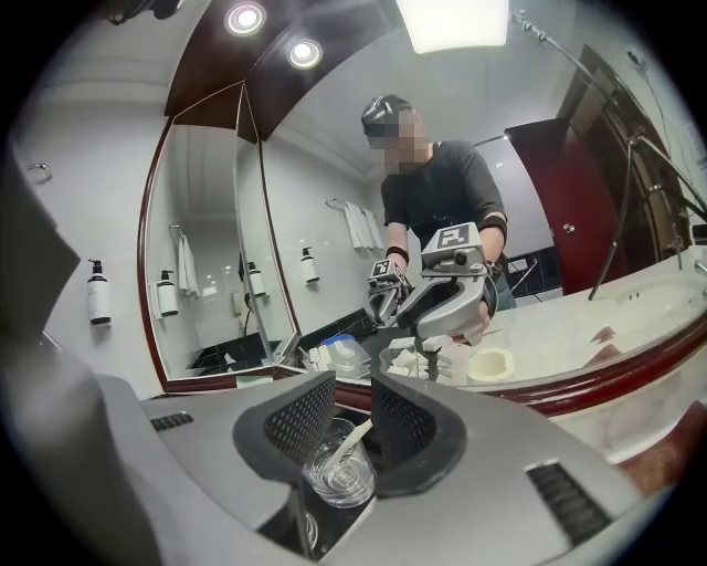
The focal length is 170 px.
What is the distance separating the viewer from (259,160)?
2.240 feet

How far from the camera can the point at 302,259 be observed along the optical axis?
77.4cm

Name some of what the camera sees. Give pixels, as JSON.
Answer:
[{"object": "toothbrush", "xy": [348, 443]}]

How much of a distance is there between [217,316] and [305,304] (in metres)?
1.135

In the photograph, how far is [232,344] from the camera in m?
1.275

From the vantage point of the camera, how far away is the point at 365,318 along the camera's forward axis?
110.1 cm

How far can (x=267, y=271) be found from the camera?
650 mm

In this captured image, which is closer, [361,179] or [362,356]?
[362,356]

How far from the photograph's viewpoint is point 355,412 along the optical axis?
17.4 centimetres

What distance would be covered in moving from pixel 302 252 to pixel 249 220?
0.949 ft

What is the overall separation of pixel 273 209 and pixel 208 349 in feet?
4.378

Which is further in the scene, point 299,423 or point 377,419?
point 377,419

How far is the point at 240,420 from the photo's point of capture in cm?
4.3

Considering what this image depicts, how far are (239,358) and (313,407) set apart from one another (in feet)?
5.589

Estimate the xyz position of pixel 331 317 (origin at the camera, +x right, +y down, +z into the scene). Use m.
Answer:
(-0.125, 0.166, 0.862)

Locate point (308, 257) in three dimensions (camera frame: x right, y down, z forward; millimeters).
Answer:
(-220, -137, 755)

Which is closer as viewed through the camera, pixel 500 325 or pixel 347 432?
pixel 347 432

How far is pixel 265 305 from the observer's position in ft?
2.049
